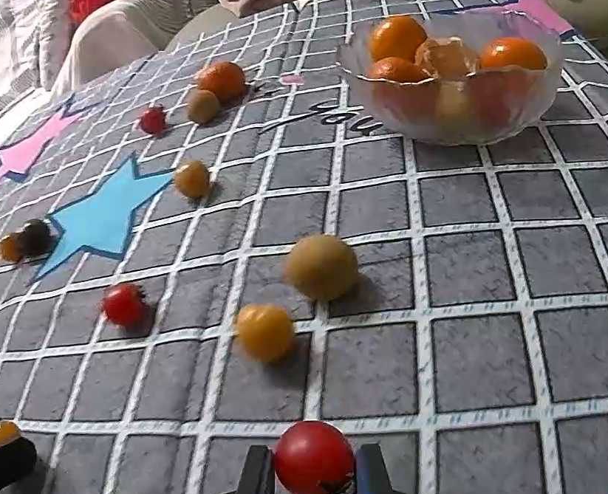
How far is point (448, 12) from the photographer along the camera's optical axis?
40.9 centimetres

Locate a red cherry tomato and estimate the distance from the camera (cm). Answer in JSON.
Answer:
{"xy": [313, 459], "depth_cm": 10.3}

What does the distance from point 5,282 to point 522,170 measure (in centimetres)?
33.8

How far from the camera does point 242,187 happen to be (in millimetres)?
256

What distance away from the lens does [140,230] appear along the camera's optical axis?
260 mm

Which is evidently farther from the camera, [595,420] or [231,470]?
[231,470]

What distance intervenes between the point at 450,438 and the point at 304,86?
11.15 inches

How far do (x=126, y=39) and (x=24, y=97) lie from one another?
0.659 metres

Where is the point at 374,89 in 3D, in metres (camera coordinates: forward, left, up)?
(0.212, -0.034, 0.078)

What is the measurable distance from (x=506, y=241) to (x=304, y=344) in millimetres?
93

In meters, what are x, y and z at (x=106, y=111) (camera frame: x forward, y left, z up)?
(0.469, 0.220, 0.163)

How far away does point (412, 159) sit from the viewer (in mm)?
231

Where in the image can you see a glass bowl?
(533, 97)

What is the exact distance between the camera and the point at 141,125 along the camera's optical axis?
13.94 inches

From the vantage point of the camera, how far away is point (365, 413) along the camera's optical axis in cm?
14.0

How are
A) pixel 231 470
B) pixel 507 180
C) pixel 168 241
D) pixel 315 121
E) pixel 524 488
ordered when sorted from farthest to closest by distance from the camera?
pixel 315 121
pixel 168 241
pixel 507 180
pixel 231 470
pixel 524 488

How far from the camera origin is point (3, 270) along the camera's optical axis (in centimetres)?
29.6

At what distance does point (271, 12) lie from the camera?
52.6 cm

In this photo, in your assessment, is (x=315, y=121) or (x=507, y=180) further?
(x=315, y=121)
